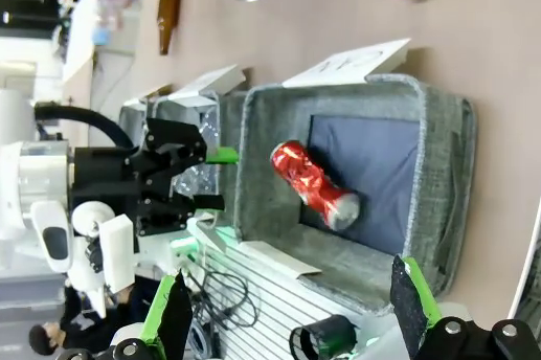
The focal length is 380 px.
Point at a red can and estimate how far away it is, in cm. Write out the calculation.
Pixel: (333, 202)
Edge pixels: (278, 146), (353, 221)
Size in the image = sqrt((353 - 278)^2 + (221 - 146)^2) = 106 px
Physical size ≈ 13.5 cm
Depth = focal length * physical size / size in the image = 380 * 13.5 / 106 = 48.4 cm
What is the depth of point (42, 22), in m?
4.440
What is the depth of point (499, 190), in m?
0.338
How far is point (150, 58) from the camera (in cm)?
106.1
